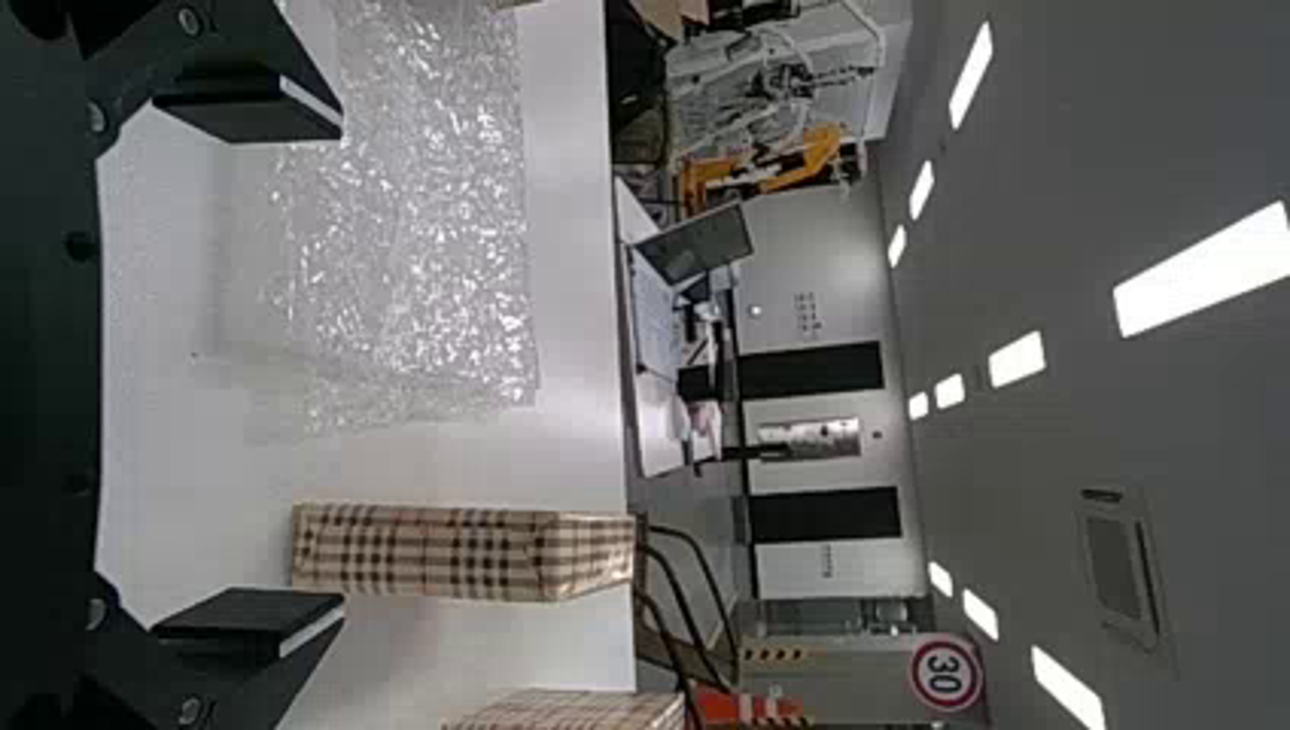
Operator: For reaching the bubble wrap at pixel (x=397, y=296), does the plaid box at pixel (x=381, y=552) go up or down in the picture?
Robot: up
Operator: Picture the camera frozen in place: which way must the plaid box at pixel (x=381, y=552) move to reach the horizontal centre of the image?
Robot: right
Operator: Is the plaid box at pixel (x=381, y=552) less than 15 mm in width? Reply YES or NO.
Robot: NO
